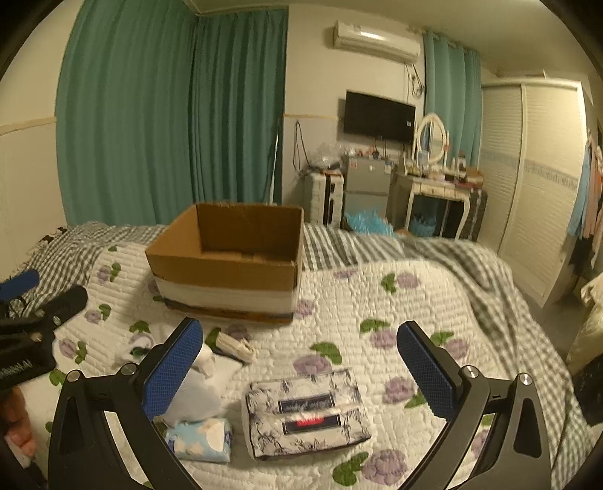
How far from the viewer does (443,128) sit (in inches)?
72.01

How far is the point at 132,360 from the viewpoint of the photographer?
0.23m

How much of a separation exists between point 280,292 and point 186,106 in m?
2.22

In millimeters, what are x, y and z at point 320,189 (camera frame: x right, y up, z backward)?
(152, 501, -1787)

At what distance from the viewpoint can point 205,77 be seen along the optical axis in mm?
1631

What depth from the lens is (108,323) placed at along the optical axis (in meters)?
0.30

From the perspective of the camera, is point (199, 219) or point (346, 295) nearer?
point (346, 295)

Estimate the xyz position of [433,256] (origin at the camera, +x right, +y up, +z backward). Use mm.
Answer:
(282, -7, -438)

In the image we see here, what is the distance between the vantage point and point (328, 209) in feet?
6.13

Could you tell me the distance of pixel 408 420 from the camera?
0.20 metres

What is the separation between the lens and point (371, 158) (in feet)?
5.80

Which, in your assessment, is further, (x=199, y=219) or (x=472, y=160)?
(x=472, y=160)

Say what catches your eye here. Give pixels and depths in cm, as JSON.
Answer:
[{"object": "box", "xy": [230, 260], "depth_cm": 27.4}, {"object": "quilt", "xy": [396, 302], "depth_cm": 35.6}, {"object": "patterned tissue pack", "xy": [307, 413], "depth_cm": 17.5}]

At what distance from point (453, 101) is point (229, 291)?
111.10 inches

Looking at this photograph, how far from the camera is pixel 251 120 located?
6.332 feet

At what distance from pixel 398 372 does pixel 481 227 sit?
8.786ft

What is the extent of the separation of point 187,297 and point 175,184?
1.80 meters

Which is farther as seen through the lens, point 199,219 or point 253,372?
point 199,219
